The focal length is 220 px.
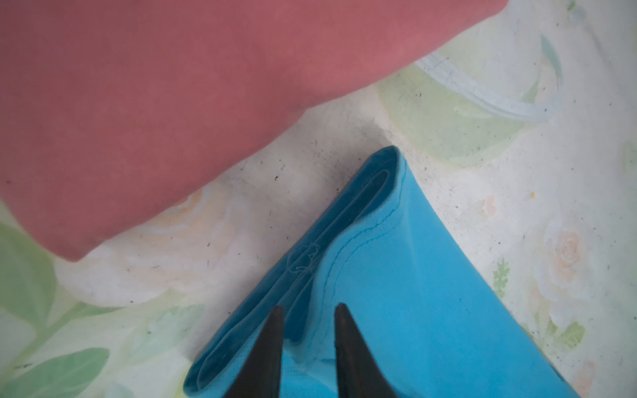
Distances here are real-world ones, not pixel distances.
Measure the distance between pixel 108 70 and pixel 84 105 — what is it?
0.01 m

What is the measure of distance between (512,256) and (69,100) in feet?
1.03

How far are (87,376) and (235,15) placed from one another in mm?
168

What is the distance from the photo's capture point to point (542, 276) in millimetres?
226

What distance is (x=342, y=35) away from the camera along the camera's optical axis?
0.08 metres

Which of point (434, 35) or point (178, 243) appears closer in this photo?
point (434, 35)

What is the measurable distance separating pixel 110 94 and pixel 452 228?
0.22 metres

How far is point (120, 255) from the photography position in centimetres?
11.3

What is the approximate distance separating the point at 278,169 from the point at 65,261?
110 mm

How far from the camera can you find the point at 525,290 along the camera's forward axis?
0.714ft

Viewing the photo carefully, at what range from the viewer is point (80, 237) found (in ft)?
0.29

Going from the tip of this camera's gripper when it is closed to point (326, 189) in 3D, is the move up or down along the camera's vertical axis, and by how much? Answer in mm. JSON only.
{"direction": "up", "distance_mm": 52}

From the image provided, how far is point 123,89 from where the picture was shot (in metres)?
0.07

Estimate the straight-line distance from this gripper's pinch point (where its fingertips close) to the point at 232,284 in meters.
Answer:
0.06

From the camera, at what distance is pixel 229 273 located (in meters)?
0.13

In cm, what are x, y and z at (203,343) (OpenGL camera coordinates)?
(-6.1, -8.0, -12.6)

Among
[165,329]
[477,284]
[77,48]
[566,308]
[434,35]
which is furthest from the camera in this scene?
[566,308]

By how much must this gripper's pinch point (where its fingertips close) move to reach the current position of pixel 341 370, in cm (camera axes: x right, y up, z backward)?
(1.0, 0.0, 2.6)

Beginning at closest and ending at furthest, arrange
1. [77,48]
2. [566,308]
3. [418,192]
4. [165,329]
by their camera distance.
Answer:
[77,48], [165,329], [418,192], [566,308]

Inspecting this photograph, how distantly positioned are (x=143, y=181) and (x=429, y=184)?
181 millimetres

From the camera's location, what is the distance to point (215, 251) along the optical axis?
127 mm

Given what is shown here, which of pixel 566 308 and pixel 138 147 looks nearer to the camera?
pixel 138 147

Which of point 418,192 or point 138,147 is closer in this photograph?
point 138,147

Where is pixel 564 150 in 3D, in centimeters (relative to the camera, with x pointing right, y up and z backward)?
(26.2, 4.0, -23.0)

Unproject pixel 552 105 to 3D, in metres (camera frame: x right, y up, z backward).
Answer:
(0.241, 0.080, -0.222)

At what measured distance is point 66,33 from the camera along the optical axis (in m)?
0.07

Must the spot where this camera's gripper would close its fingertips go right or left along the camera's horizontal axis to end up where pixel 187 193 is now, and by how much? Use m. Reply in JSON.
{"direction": "left", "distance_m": 0.053}
